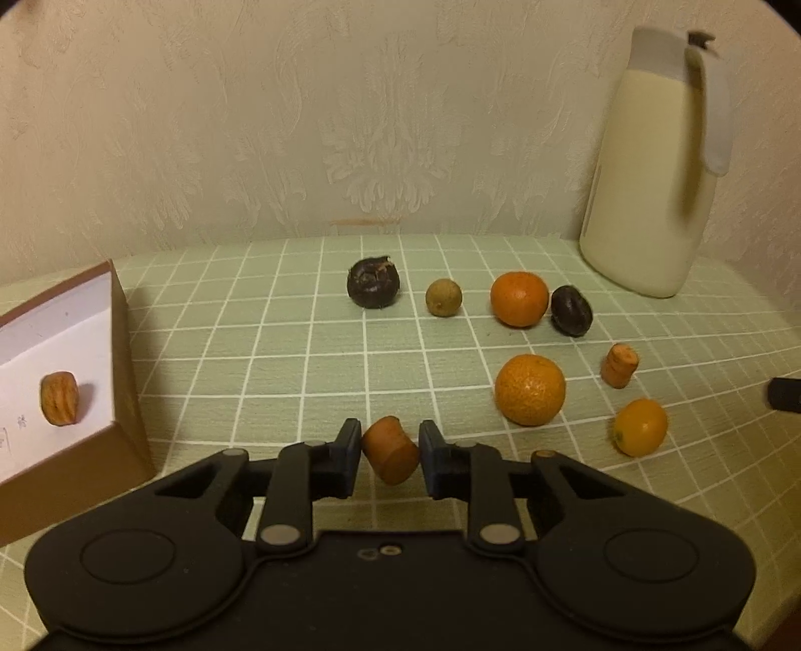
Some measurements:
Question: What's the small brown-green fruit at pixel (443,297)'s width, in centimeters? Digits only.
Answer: 2.7

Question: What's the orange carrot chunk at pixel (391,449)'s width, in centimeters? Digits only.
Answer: 1.8

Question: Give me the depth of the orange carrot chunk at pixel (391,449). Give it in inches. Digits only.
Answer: 5.2

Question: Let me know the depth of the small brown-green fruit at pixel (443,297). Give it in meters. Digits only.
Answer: 0.254

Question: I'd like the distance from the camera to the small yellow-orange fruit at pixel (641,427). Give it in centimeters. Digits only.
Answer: 16.1

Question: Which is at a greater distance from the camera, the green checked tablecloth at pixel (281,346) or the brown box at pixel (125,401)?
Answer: green checked tablecloth

